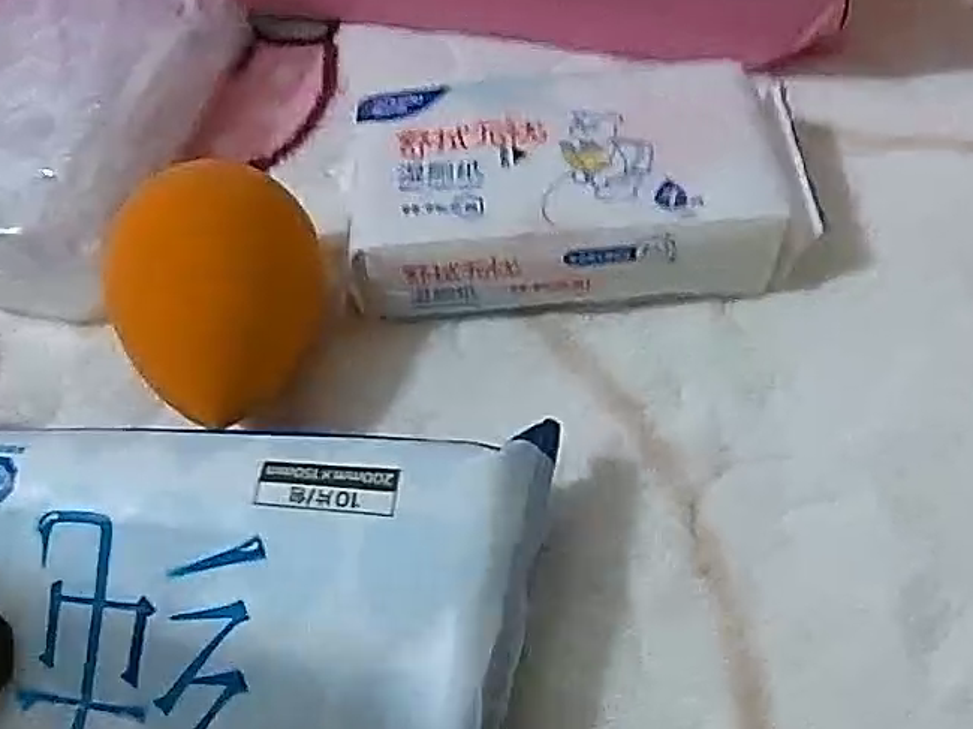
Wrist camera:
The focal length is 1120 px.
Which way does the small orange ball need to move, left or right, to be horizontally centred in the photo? Right.
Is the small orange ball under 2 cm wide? No.
